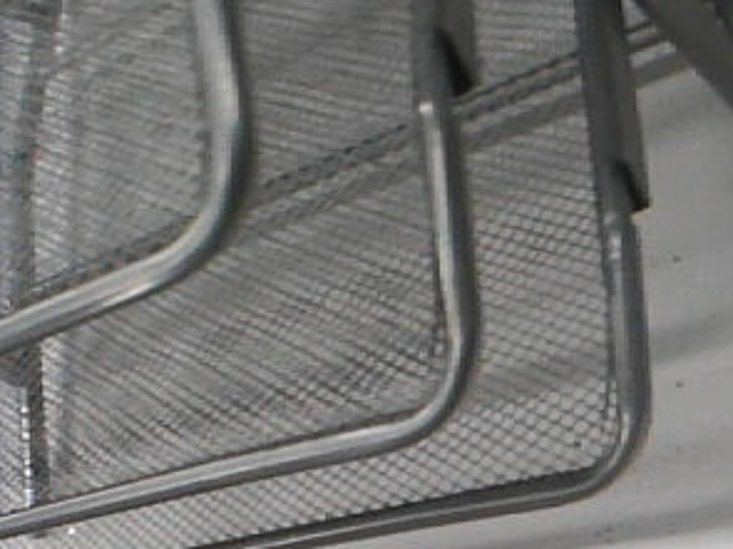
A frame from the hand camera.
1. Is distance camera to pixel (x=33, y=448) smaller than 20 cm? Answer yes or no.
no
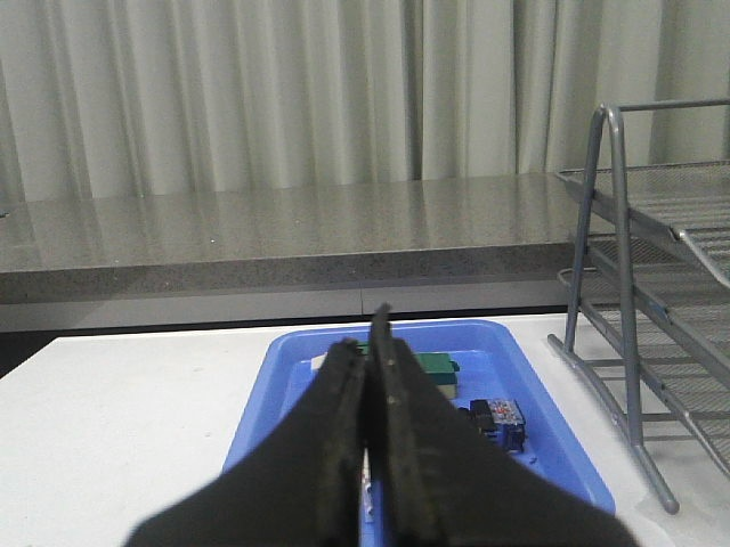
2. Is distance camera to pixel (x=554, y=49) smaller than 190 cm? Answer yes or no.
yes
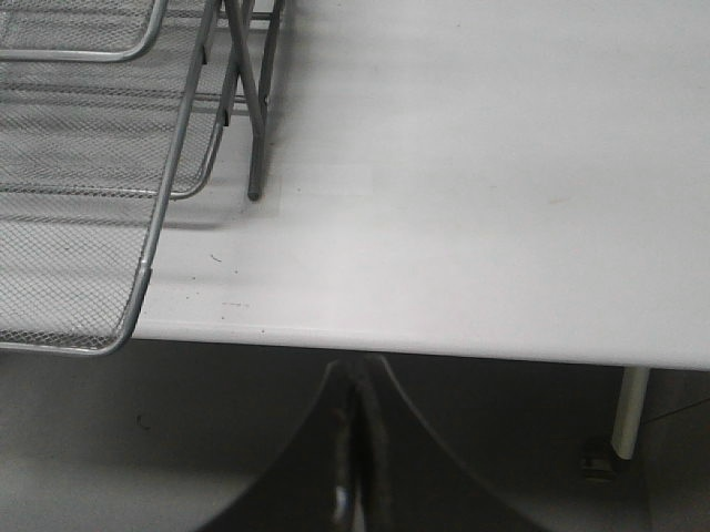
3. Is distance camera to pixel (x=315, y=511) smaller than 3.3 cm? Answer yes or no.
no
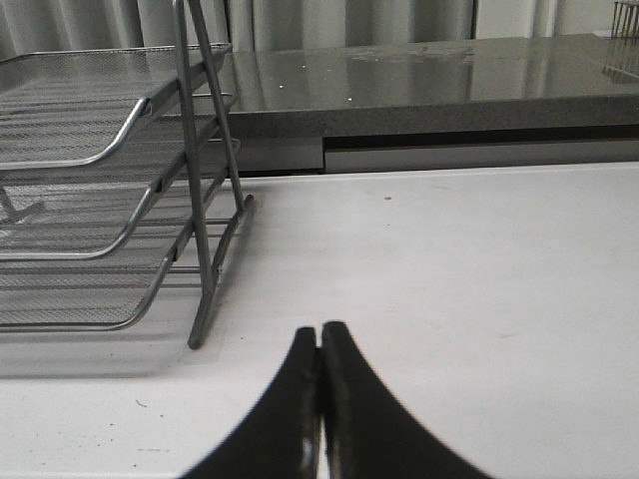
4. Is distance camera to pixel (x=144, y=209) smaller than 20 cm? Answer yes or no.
no
